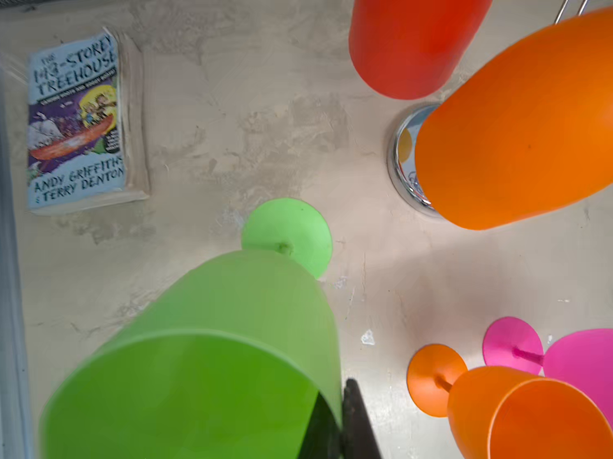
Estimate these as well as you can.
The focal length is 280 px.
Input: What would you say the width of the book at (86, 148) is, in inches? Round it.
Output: 5
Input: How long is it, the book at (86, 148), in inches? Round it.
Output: 8
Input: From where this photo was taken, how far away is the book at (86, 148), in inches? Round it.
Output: 13
